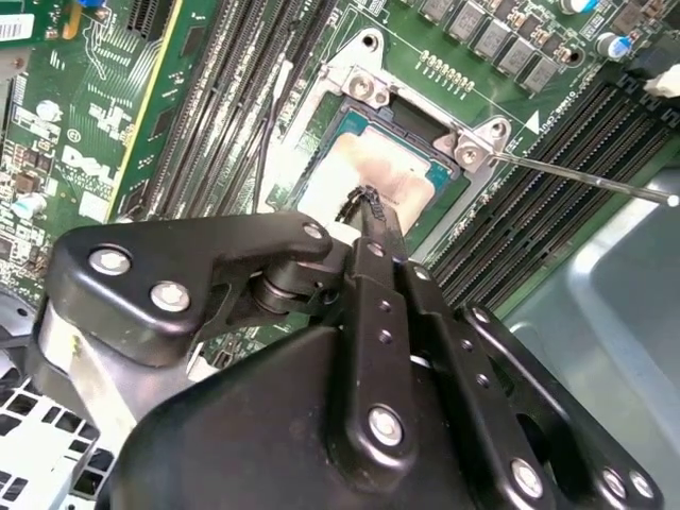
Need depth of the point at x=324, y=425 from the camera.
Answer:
From the viewpoint of this photo, the point at x=324, y=425 is 6.7 centimetres away.
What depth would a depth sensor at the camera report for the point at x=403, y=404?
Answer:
In camera coordinates, the point at x=403, y=404 has a depth of 6.9 centimetres.
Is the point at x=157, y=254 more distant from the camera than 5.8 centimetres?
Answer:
yes
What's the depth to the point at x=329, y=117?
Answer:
The point at x=329, y=117 is at a depth of 15.5 centimetres.
